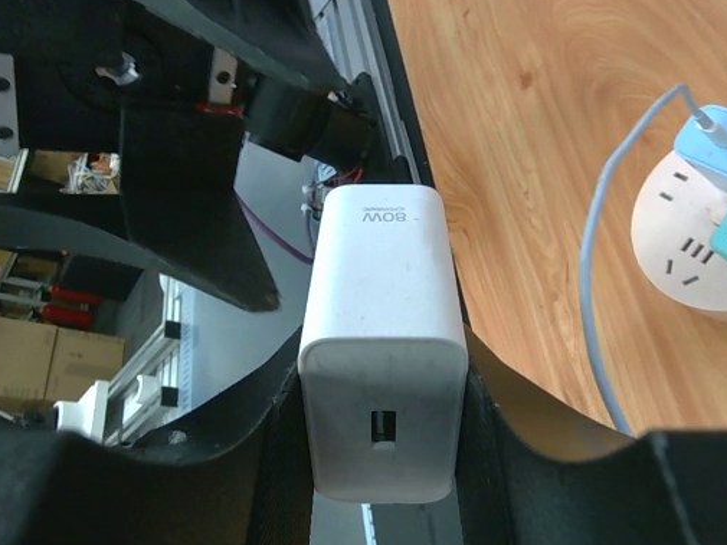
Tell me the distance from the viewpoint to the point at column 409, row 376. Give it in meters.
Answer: Approx. 0.100 m
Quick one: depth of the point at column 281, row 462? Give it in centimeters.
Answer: Approx. 8.5 cm
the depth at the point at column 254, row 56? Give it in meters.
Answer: Approx. 0.157 m
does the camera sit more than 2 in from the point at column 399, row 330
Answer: Yes
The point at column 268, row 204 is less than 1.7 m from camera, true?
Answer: Yes
